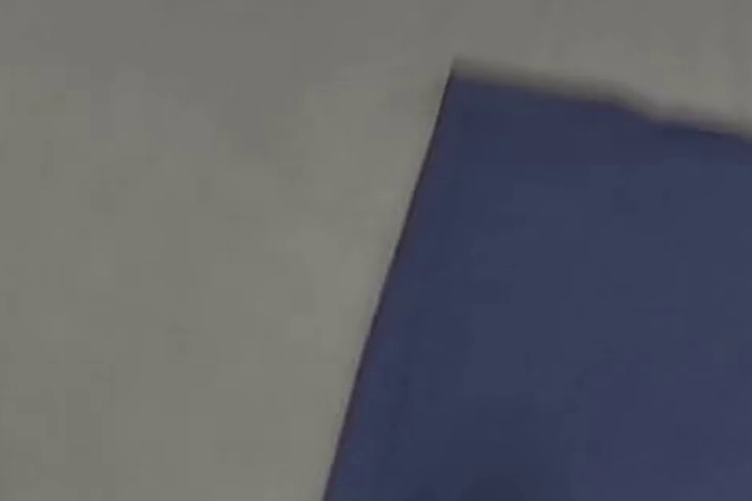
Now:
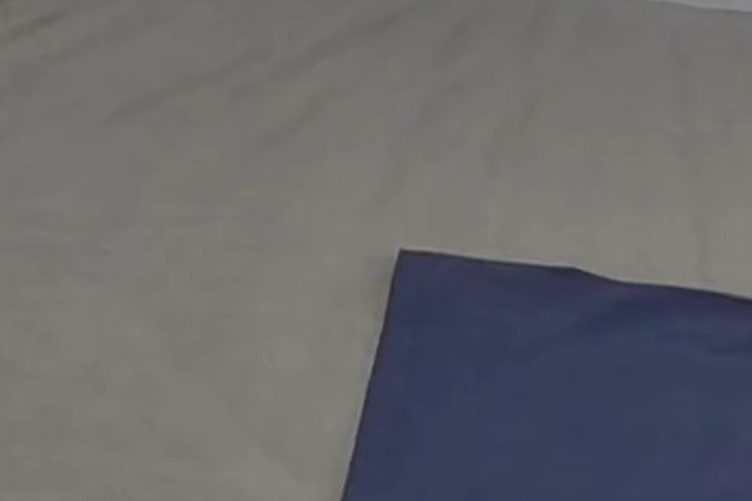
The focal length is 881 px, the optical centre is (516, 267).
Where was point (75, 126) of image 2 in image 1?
out of view
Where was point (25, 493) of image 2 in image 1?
[75, 264]
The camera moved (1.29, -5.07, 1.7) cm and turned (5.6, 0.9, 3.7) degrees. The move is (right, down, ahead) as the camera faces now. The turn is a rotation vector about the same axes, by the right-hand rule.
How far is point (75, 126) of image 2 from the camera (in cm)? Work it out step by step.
Same point in image 1: out of view, so can't triangulate
Depth by eye ≈ 59.2 cm
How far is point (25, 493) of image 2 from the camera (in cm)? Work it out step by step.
Same point in image 1: (75, 264)
Lens distortion: too large to triangulate
Depth by eye ≈ 32.7 cm
